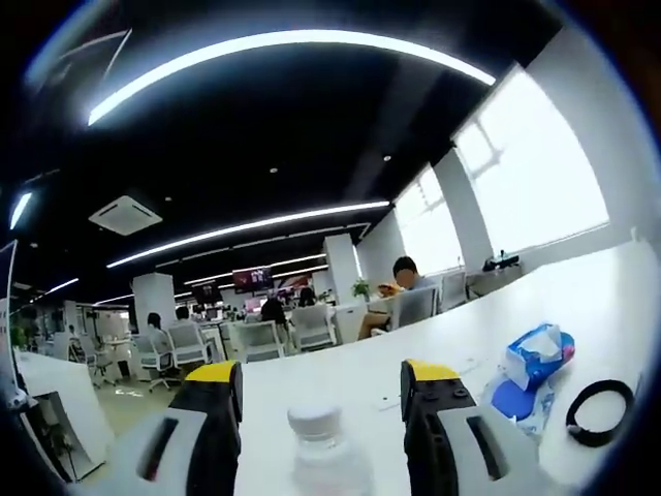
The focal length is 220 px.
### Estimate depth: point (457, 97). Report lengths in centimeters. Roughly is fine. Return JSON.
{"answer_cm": 194}

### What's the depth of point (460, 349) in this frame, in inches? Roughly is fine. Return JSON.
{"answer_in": 20}

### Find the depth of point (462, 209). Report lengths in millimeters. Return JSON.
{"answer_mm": 2771}

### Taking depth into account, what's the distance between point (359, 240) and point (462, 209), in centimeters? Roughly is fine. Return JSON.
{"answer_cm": 334}

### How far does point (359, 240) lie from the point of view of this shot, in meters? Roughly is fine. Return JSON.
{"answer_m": 5.90}

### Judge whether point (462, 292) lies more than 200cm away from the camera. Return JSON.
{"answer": true}

